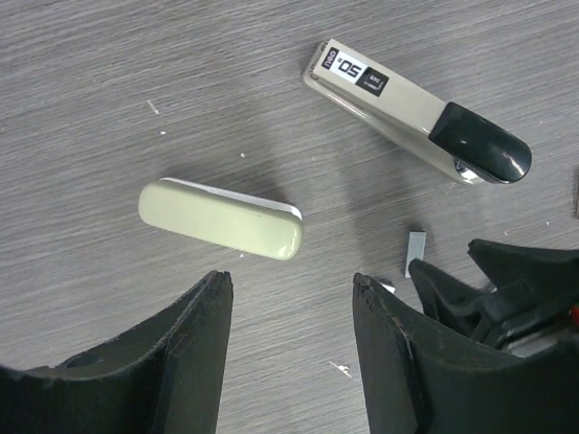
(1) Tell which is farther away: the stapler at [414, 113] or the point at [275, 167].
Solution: The point at [275, 167].
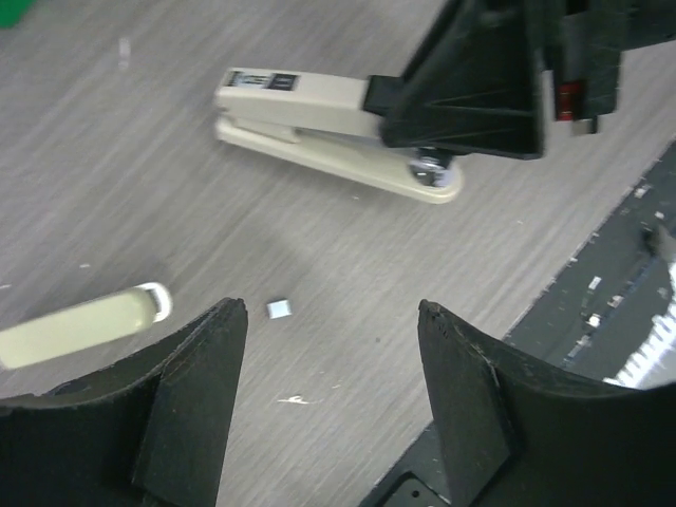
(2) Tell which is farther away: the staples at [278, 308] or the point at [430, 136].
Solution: The staples at [278, 308].
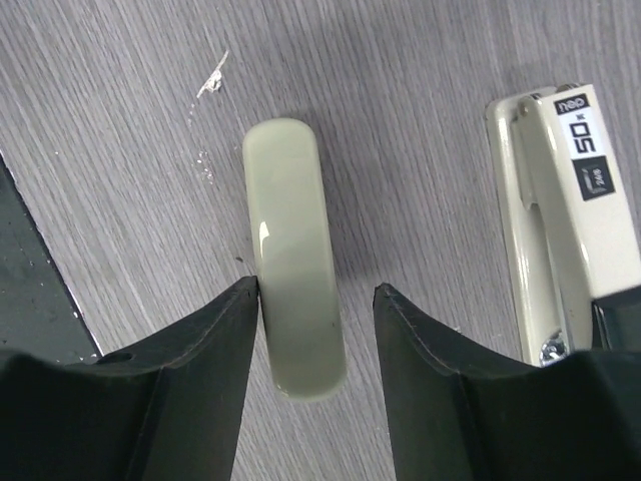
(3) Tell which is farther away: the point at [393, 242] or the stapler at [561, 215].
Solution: The point at [393, 242].
